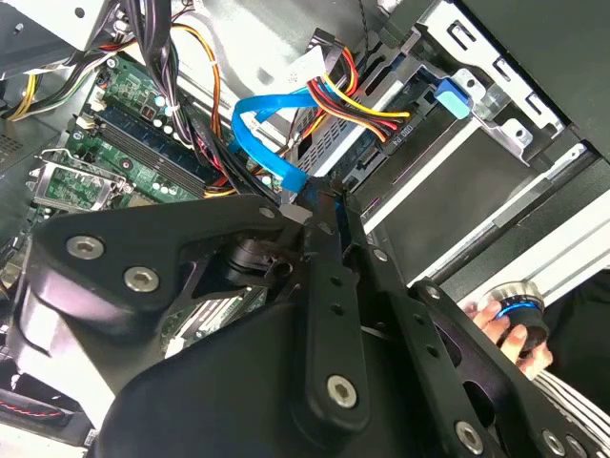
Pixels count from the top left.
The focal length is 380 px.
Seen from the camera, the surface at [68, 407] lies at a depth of 30 centimetres.
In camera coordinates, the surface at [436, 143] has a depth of 18 centimetres.
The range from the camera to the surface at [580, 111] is 15 centimetres.
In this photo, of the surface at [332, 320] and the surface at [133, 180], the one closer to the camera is the surface at [332, 320].
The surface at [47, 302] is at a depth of 7 centimetres.
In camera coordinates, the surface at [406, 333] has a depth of 9 centimetres.
